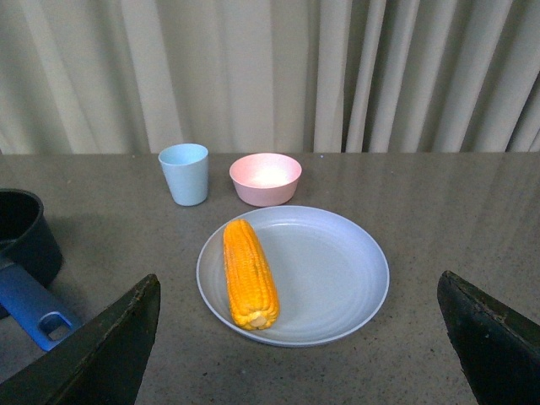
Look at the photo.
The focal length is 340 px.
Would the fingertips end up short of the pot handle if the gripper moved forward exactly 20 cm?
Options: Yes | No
No
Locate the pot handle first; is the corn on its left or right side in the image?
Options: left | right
right
